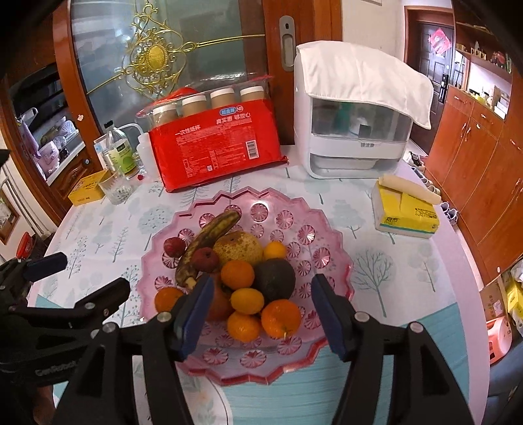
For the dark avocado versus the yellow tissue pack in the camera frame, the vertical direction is down.
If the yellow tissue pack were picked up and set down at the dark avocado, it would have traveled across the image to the left.
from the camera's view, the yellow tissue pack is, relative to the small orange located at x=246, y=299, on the right.
